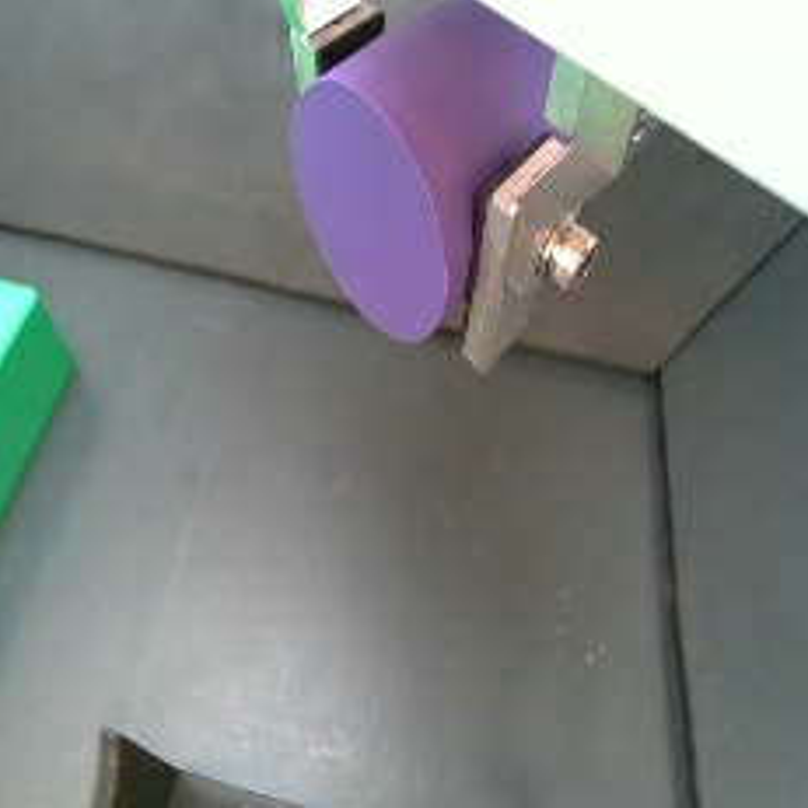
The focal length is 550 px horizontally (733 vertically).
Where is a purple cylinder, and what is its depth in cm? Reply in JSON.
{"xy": [397, 148], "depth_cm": 11.2}
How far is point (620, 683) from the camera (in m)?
0.254
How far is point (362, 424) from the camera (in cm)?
31.6
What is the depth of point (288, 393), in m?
0.325
